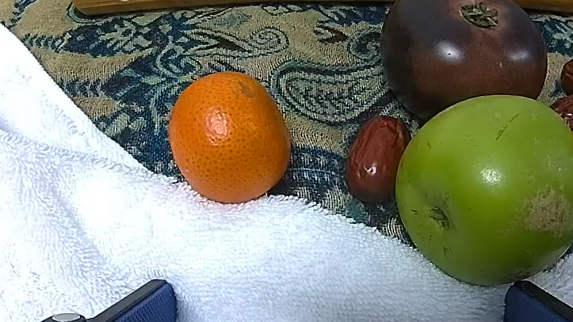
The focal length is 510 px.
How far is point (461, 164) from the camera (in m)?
0.13
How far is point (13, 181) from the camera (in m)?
0.15
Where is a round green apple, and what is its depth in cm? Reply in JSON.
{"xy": [490, 182], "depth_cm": 13.0}
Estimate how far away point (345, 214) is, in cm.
16.8
